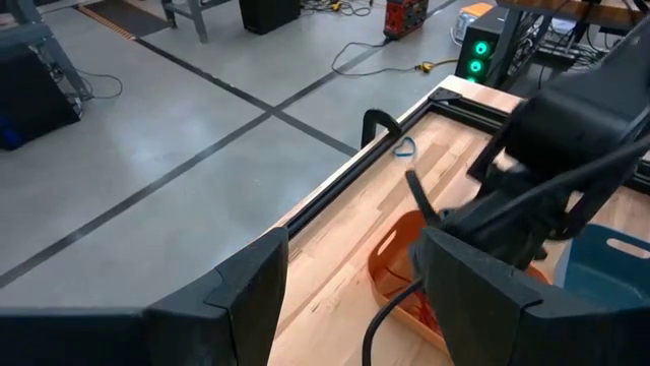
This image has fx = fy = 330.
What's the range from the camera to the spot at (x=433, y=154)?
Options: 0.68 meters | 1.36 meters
0.68 meters

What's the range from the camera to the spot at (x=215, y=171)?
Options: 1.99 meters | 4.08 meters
1.99 meters

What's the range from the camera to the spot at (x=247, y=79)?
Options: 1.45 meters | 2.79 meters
2.79 meters

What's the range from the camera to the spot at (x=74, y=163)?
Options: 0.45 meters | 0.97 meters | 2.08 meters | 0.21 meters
2.08 meters

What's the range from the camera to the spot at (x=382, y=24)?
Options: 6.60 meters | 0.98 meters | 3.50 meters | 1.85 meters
3.50 meters

